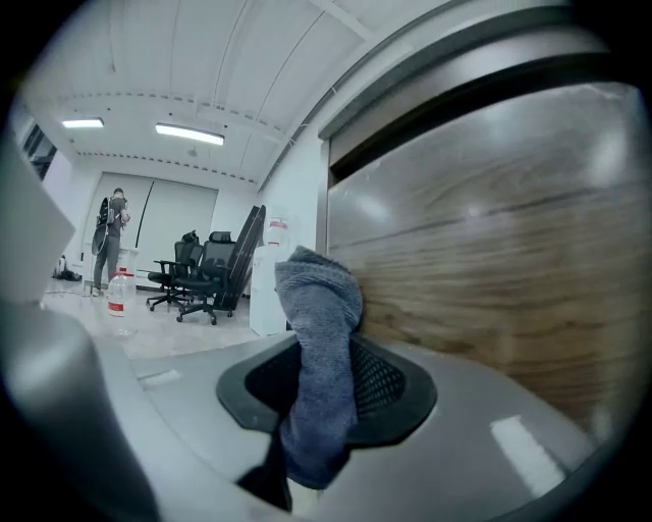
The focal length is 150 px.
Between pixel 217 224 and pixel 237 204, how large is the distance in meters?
0.649

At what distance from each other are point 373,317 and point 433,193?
0.268 ft

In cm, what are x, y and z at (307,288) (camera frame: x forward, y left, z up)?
(9.2, 1.4, -1.8)

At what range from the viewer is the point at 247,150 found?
2.252 metres

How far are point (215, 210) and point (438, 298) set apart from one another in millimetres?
3870

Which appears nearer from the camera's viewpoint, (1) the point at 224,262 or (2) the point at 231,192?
(1) the point at 224,262

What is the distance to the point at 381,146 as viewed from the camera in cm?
10.9

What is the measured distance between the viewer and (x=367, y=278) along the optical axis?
0.328ft

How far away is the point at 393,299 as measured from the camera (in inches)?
3.28

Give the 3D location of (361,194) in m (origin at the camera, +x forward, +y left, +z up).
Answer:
(0.112, -0.024, 0.050)

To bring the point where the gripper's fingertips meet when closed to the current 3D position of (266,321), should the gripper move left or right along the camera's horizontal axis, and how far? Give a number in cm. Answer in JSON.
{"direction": "left", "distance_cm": 56.3}

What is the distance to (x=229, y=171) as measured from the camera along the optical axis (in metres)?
2.793

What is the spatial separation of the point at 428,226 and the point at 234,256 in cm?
242.5

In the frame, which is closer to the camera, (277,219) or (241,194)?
(277,219)

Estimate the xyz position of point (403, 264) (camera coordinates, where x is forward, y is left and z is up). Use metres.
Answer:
(0.081, -0.041, -0.004)

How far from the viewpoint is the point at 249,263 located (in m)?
2.147

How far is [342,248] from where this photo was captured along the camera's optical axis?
0.122m

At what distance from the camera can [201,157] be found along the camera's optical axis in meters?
2.175

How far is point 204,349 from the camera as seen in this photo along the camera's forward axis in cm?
79.4

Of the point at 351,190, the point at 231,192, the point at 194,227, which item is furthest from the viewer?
the point at 231,192

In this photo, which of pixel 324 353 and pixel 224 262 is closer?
pixel 324 353

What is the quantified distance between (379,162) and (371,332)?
12.0 cm

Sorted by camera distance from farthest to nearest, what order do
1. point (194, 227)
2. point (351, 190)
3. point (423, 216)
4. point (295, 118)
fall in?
point (194, 227) → point (295, 118) → point (351, 190) → point (423, 216)

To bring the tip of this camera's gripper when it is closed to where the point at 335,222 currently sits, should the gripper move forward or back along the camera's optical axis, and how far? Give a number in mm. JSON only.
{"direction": "forward", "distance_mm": 26}

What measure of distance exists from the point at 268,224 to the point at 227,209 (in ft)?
7.813

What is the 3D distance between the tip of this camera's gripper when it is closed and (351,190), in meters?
0.114

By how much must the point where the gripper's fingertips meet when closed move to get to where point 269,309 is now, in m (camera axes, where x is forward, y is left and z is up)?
(1.169, 0.540, -0.406)
